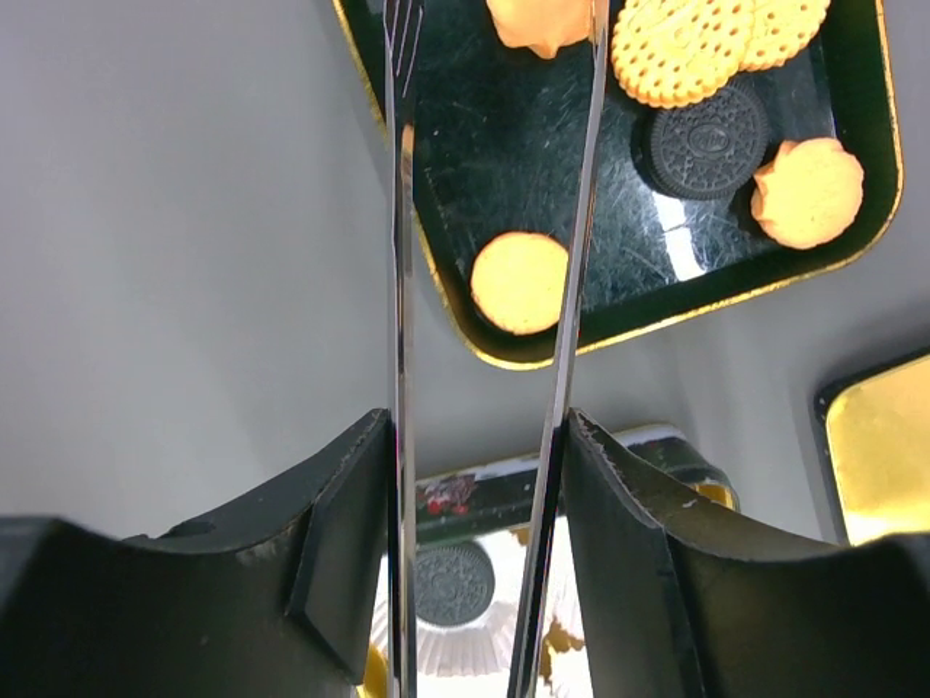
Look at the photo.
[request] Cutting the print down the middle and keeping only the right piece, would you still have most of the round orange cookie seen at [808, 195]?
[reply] yes
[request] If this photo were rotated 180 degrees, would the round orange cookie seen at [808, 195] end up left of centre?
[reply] yes
